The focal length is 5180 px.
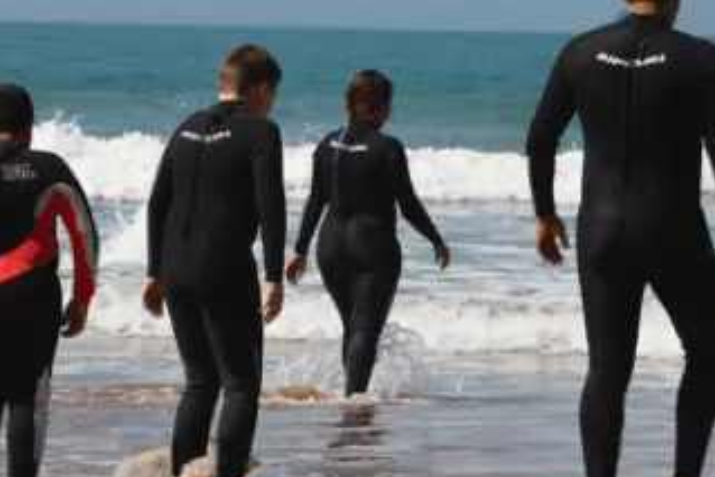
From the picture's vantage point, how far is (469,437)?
2447cm

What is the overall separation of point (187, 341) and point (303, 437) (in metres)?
5.29

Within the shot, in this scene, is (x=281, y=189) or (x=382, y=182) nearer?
(x=281, y=189)

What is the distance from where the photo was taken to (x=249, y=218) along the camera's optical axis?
18844 mm

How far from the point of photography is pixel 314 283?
38.6 meters

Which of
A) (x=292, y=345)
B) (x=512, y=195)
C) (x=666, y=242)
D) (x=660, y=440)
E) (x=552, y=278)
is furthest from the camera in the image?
(x=512, y=195)

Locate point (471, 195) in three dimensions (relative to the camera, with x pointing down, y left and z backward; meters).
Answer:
(-0.53, -1.41, -63.90)

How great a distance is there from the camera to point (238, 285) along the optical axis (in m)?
18.8

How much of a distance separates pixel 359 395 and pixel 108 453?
13.2 feet

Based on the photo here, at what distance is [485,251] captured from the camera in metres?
45.4

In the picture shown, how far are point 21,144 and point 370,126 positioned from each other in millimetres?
6654

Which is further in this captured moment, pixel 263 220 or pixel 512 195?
pixel 512 195

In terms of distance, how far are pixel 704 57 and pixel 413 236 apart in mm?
27860

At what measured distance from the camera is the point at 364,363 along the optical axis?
26.6 metres

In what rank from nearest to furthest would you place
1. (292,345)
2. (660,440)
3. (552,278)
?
(660,440) < (292,345) < (552,278)

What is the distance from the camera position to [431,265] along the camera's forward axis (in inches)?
1623

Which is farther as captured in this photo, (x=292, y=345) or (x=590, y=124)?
(x=292, y=345)

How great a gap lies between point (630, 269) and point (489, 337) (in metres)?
15.9

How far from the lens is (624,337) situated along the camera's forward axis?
58.2 feet

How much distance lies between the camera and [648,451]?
23.2 m

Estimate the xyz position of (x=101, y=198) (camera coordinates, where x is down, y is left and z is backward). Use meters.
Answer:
(-0.51, 3.23, -65.44)

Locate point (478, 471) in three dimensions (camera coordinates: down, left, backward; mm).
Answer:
(996, -517, -22126)

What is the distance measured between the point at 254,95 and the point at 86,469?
12.0 ft
